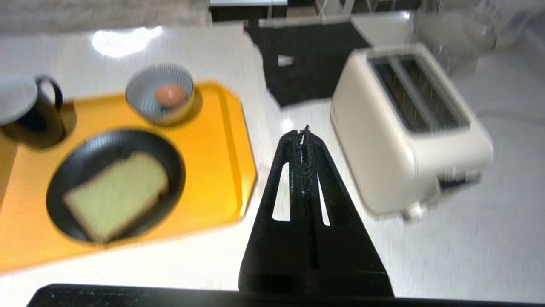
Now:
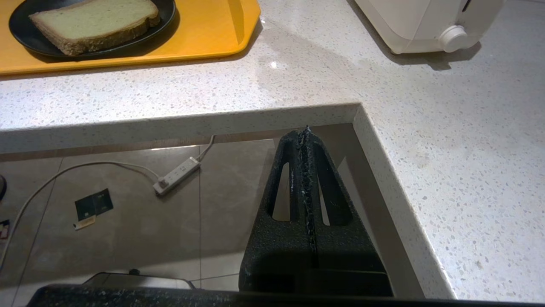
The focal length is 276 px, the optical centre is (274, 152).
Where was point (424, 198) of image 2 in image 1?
out of view
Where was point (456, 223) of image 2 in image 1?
out of view
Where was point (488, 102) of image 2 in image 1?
[447, 262]
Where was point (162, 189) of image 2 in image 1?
hidden
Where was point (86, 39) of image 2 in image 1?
[113, 229]
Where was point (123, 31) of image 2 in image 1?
[140, 210]
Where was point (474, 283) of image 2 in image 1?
out of view
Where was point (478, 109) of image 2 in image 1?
[437, 271]
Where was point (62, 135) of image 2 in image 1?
out of view
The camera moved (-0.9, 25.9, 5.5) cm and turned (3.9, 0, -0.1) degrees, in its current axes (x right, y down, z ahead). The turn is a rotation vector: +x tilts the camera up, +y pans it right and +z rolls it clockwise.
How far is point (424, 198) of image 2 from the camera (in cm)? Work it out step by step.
Match in image 1: out of view, so can't triangulate
Estimated depth ≈ 25.9 cm
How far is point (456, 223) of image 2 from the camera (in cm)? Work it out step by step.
Match in image 1: out of view, so can't triangulate
Estimated depth ≈ 24.6 cm
